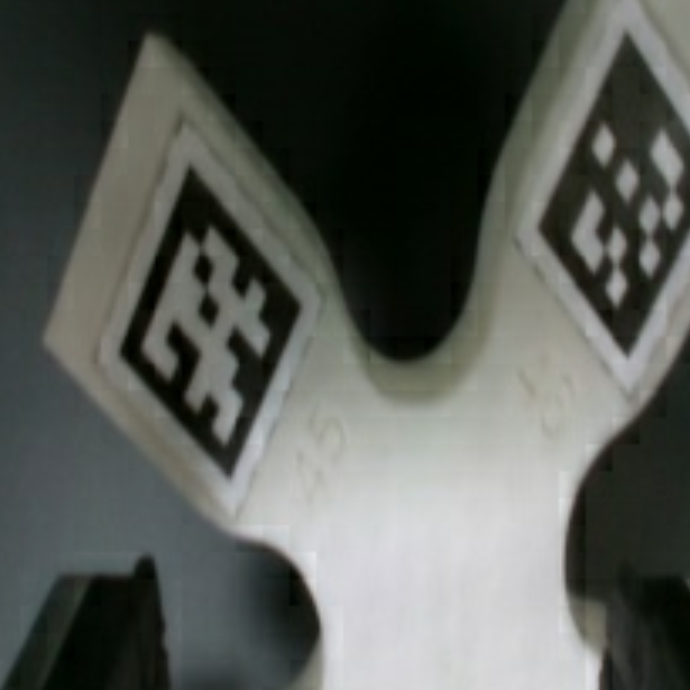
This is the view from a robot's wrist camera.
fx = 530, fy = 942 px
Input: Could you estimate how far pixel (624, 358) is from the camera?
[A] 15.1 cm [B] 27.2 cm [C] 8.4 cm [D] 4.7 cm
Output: C
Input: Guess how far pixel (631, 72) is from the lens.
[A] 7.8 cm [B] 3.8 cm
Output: A
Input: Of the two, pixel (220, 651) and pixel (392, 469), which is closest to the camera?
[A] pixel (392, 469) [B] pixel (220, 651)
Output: A
